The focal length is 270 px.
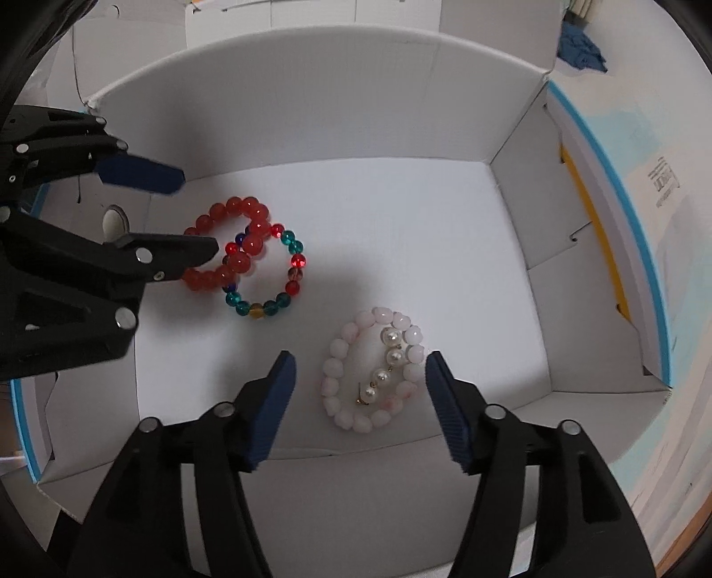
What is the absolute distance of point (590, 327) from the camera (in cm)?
13.7

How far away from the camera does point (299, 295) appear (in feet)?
0.579

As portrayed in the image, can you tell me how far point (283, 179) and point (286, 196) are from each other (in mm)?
17

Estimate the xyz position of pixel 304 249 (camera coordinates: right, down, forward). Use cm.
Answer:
(-4.0, -2.8, 18.5)

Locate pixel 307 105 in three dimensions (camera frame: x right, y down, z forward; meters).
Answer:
(-0.037, -0.124, 0.152)

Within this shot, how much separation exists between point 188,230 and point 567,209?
0.272 m

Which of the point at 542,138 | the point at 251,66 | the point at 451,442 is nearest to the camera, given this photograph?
the point at 451,442

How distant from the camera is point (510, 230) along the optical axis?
0.210 metres

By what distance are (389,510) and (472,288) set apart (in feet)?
0.519

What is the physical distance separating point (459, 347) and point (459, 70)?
0.192 m

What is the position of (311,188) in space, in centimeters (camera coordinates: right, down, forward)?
(-4.0, -7.8, 19.9)

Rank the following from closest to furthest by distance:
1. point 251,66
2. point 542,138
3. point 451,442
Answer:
point 451,442
point 251,66
point 542,138

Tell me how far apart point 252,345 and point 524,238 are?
0.736 ft

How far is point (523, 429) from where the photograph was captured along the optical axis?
6.4 cm

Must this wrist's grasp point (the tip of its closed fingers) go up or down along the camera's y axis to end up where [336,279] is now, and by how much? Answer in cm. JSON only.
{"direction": "up", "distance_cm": 4.3}

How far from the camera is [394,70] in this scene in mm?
132

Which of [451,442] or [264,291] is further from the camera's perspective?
[264,291]

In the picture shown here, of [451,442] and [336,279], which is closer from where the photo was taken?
[451,442]

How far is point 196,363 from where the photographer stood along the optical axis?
15.6 cm

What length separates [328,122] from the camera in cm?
17.1

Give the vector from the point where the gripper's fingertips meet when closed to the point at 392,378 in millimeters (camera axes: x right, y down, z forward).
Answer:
(17, 19, 37)

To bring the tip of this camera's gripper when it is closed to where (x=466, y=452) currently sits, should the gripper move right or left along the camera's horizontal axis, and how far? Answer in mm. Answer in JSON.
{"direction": "right", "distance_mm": 29}

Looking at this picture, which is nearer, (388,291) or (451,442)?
(451,442)

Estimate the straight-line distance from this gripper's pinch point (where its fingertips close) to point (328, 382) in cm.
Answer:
4.1

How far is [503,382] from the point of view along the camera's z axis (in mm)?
176

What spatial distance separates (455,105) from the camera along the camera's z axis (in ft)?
0.532

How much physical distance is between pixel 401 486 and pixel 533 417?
106 mm
